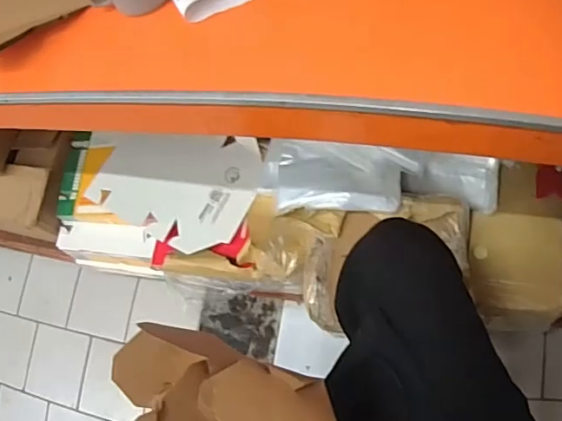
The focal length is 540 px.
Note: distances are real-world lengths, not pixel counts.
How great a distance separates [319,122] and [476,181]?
12.71 inches

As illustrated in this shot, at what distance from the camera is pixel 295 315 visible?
4.146ft

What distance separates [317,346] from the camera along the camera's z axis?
4.003 ft

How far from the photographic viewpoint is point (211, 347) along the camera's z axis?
486 millimetres

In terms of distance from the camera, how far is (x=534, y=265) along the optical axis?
856 millimetres

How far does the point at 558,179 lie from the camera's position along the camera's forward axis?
0.80 metres

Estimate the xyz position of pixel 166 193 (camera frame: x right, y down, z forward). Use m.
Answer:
(-0.244, -0.037, 1.115)

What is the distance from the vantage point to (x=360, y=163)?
0.94 m

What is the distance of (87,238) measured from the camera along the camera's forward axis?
1.19 m

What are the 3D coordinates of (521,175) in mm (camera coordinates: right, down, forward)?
(451, -69, 939)

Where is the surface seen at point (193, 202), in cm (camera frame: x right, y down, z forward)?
(-18.2, -1.6, 109.8)

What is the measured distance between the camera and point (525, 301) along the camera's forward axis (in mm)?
844

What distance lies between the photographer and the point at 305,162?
97.4cm

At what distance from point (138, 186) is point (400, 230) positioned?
2.156ft
